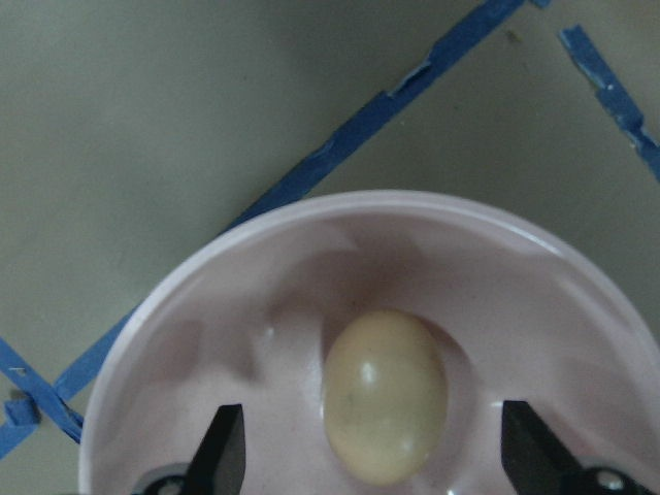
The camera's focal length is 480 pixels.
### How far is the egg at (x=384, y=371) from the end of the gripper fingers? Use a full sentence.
The distance from the fingertips to the egg at (x=384, y=371) is 2.5 cm.

